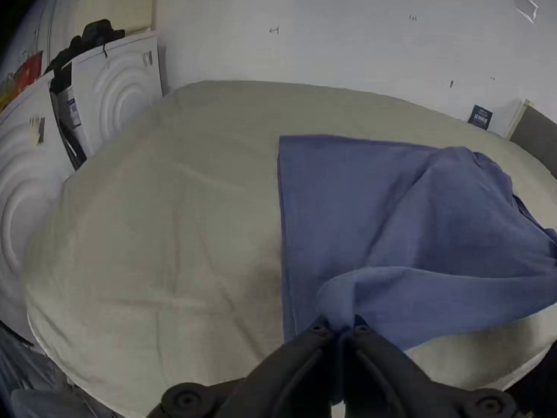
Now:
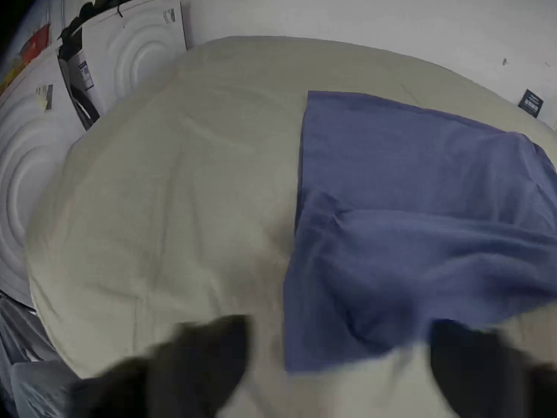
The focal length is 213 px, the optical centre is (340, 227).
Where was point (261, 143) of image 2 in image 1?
[246, 184]
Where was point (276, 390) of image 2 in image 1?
hidden
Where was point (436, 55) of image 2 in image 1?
[390, 86]
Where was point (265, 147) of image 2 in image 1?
[250, 188]
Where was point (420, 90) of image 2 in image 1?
[376, 124]
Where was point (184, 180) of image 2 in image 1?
[185, 217]
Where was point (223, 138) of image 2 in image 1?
[213, 181]
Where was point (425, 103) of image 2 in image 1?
[380, 136]
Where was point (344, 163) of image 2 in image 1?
[315, 196]
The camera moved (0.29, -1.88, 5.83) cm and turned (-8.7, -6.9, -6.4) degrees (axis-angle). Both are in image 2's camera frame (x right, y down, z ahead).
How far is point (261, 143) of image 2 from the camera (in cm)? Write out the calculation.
Match in image 1: (246, 184)
Lens distortion: too large to triangulate
Estimated depth ≈ 24.3 cm
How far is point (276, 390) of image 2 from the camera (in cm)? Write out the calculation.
Match in image 1: hidden, so can't triangulate
Estimated depth ≈ 12.2 cm
